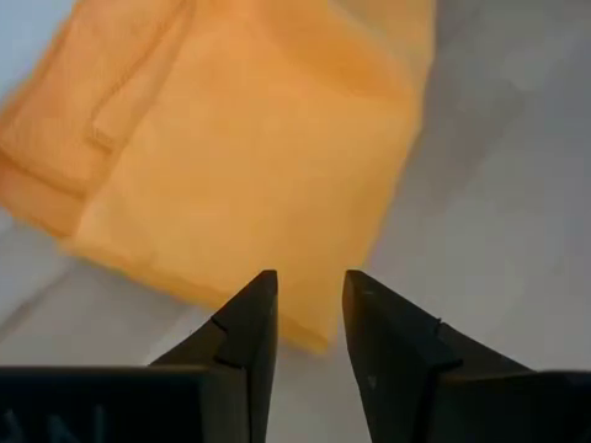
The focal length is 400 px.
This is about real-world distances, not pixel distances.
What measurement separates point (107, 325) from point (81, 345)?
0.012 metres

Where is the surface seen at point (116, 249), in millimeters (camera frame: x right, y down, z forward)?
(-70, 11, 151)

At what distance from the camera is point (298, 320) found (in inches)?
5.81

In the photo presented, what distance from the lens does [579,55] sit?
0.193m

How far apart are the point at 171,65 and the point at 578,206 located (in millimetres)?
183

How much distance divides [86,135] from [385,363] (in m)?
0.154

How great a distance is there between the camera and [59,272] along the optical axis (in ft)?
0.499

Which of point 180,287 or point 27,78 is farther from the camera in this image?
point 27,78

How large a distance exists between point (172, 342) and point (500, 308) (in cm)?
12.5

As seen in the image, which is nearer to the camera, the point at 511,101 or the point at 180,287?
the point at 180,287

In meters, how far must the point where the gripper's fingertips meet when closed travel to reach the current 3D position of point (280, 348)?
0.049

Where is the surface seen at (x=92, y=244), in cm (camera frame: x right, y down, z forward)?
(-8.0, 0.9, 15.1)

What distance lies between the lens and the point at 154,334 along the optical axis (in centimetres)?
14.8

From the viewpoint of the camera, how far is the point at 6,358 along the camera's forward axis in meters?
0.141

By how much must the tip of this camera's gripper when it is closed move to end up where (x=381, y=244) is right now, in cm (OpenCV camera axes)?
(3.0, -1.1, 5.2)

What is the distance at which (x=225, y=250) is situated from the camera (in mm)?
152

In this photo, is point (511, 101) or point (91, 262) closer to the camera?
point (91, 262)

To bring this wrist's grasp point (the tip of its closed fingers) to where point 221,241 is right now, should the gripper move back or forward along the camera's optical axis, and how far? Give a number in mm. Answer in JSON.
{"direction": "forward", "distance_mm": 43}

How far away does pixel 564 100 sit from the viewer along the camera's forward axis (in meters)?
0.185

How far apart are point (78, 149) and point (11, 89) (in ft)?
0.171

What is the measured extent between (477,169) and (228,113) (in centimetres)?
10.8

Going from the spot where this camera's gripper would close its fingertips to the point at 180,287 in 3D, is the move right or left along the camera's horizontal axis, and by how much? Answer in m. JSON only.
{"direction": "left", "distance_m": 0.048}

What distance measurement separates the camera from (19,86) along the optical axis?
176mm

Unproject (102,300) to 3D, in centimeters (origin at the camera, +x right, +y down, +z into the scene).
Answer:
(-7.5, 3.1, 15.0)

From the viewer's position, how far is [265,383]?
3.17 inches
